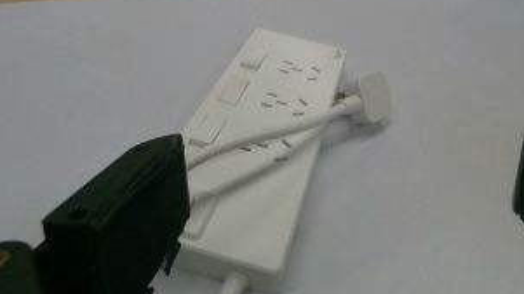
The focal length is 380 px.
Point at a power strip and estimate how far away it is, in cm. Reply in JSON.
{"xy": [277, 86], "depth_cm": 28.4}
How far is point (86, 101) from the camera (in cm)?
27.7
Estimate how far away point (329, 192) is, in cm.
25.1
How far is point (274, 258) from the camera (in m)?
0.19
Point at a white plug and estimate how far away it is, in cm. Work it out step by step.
Position in the image: (369, 87)
Edge pixels: (361, 77), (376, 121)
Span in pixels = √((376 - 361)² + (121 - 77)²) = 46 px
Actual span ≈ 3.5 cm
Distance = focal length × actual span / span in pixels = 380 × 3.5 / 46 = 28.9 cm
